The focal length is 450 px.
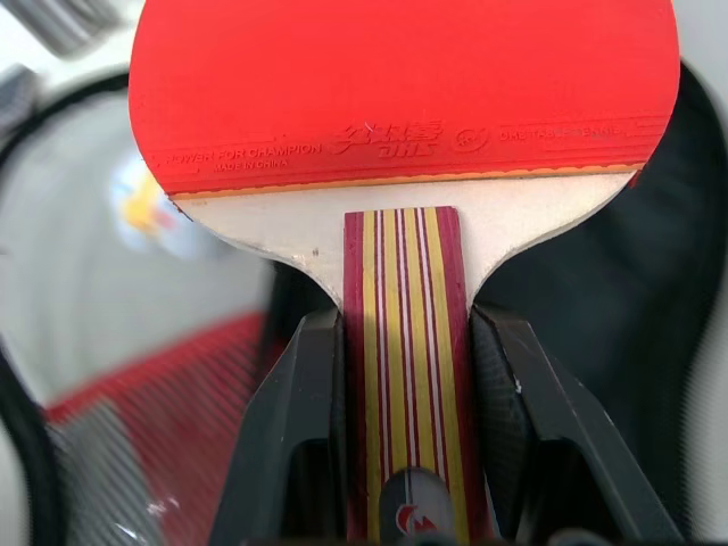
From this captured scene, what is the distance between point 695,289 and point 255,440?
0.17 m

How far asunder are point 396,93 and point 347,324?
60 millimetres

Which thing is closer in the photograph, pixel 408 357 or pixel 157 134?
pixel 408 357

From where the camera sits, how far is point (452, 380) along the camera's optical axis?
0.264ft

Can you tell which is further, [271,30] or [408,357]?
[271,30]

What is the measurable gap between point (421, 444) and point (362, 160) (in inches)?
2.53

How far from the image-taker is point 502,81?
0.11 m

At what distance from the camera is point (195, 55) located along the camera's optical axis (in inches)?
4.54

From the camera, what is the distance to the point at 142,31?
117 millimetres

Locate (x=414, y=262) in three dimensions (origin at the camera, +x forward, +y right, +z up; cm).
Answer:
(9.1, 1.1, 0.2)

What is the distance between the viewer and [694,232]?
0.17 metres

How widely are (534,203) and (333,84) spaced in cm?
5.6

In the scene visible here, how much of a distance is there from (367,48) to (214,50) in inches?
1.57

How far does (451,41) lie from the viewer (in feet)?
0.36

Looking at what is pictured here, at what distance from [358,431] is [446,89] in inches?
3.22

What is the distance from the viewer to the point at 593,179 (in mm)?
103

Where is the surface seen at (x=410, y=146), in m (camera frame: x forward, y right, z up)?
(0.107, 0.012, 0.030)

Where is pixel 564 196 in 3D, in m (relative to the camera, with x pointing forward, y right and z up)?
(0.102, 0.047, 0.017)

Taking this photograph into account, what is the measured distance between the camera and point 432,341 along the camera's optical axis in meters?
0.08

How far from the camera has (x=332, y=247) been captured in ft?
0.33
